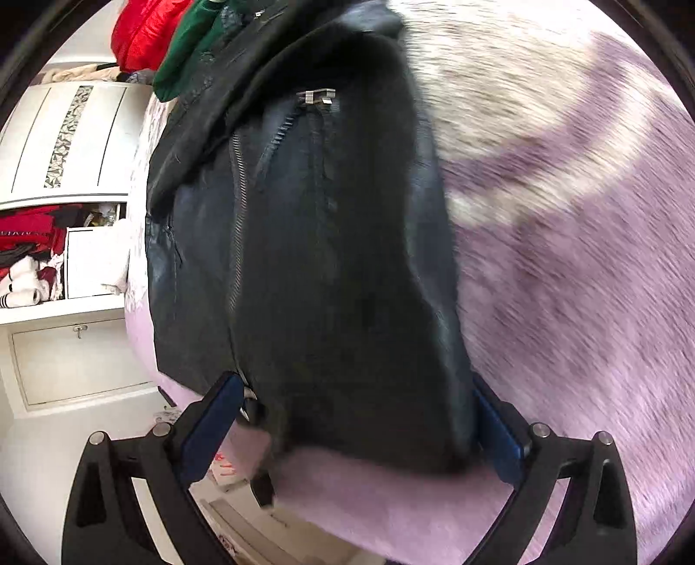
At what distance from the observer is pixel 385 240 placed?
0.107 metres

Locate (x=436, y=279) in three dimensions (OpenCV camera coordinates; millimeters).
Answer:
(33, -6, 99)

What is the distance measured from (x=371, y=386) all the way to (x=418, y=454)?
40 mm

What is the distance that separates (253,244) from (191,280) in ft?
0.373

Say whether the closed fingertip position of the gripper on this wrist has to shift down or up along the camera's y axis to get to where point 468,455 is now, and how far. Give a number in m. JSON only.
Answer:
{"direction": "down", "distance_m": 0.034}

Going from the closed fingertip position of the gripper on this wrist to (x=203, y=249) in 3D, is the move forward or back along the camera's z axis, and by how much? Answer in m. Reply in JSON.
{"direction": "forward", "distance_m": 0.074}

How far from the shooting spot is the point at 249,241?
0.156 metres

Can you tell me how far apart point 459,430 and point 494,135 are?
0.376ft

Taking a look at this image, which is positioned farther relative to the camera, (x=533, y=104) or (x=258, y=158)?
(x=258, y=158)

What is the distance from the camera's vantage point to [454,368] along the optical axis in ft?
0.311

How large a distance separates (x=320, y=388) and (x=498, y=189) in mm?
123

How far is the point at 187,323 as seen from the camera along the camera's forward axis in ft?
0.762

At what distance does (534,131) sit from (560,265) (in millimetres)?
48

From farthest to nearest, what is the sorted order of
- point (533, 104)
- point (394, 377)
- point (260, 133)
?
point (260, 133)
point (394, 377)
point (533, 104)

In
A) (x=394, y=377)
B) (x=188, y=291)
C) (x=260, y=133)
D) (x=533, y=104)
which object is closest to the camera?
(x=533, y=104)

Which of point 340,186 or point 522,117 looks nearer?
point 522,117

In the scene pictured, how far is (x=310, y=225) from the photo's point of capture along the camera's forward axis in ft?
0.425

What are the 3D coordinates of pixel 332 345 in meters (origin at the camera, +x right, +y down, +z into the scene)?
(-0.008, 0.025, 0.128)

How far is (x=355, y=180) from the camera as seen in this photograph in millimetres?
113

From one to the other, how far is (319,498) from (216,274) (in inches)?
7.60

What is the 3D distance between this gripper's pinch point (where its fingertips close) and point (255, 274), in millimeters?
78

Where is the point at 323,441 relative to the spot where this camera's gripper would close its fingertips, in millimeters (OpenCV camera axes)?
(-15, 53, 10)

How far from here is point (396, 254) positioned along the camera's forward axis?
10.5 centimetres

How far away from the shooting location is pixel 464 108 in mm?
80

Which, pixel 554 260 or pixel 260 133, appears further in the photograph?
pixel 260 133

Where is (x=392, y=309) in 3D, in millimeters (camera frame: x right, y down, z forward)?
(18, 6, 108)

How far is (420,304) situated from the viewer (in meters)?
0.101
